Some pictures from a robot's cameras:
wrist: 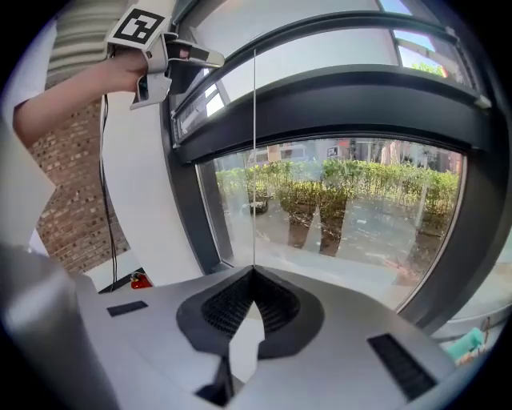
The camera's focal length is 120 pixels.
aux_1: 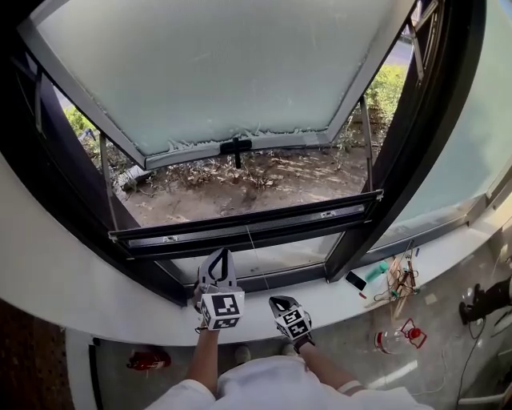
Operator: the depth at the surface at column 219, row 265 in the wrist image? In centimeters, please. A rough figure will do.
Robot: 62 centimetres
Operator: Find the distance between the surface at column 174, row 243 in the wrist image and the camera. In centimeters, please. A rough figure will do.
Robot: 49 centimetres
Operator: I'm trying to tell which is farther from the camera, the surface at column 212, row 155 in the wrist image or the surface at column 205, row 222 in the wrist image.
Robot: the surface at column 205, row 222 in the wrist image
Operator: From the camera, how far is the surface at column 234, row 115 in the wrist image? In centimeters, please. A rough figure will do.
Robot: 22 centimetres
